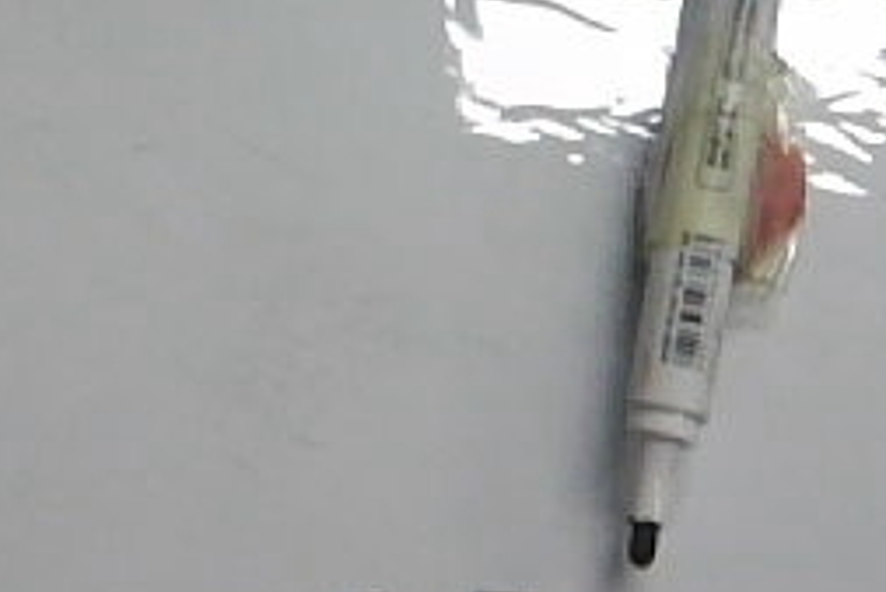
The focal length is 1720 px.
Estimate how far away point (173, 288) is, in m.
0.318
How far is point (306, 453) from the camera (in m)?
0.308
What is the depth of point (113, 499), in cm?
30.3
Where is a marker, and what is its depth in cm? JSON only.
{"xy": [726, 36], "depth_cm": 31.4}
